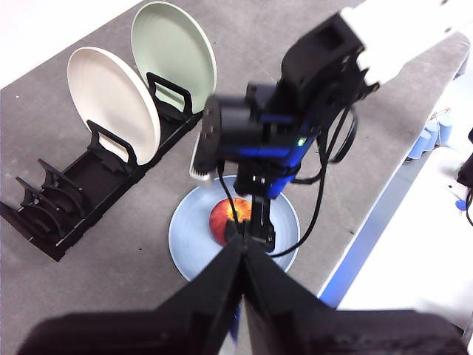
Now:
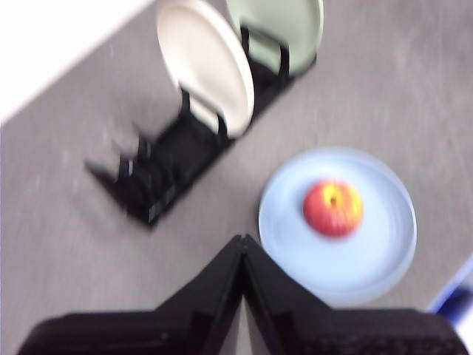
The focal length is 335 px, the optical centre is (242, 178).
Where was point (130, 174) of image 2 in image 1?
[35, 206]
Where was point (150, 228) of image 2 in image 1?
[57, 257]
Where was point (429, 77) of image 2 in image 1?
hidden
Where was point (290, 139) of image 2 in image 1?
hidden
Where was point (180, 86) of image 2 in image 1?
[89, 125]
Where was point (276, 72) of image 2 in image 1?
[181, 111]
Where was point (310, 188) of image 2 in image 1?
[214, 207]
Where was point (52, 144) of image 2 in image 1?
out of view
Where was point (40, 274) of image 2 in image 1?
out of view
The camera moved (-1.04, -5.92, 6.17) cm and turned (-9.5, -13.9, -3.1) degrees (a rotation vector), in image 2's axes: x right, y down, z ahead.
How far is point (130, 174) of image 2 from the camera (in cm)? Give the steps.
Same point in image 1: (35, 206)
Lens distortion: small
With the camera's turn undone = (35, 206) rotated by (9.5, 13.9, 3.1) degrees = (134, 142)
Disparity in y = 142 − 174 = -32 px
Pixels from centre = 142 − 178 = -36 px
Depth = (focal length × move down − pixels from centre × move ahead) / disparity = (335 × (-5.92) − (-36) × 6.17) / (-32) = (-1983.2 − (-222.12)) / (-32) = -1761.08 / (-32) = 55.0 cm
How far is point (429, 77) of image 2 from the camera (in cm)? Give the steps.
Same point in image 1: hidden, so can't triangulate
Estimated depth ≈ 53.5 cm
